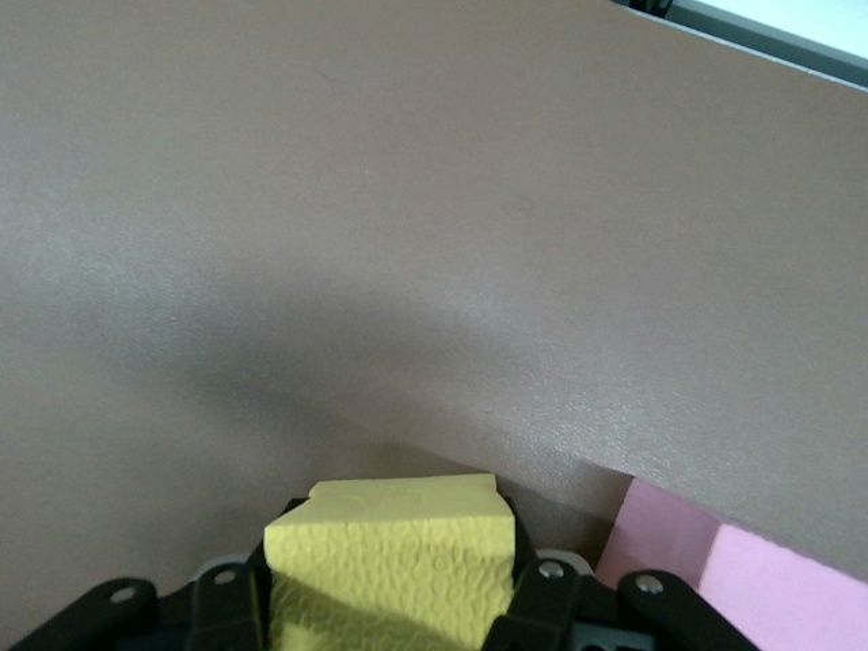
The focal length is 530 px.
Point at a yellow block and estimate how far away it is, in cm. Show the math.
Position in the image: (384, 563)
Endpoints: (267, 562), (513, 562)
Size in pixels = 513 - 267 = 246 px
Real size: about 5.6 cm
Depth = focal length * real size / size in pixels = 530 * 5.6 / 246 = 12.1 cm
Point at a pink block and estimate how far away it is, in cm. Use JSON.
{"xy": [784, 600], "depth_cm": 11.5}
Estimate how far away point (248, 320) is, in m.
0.186
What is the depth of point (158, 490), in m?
0.179
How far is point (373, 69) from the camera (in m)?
0.195
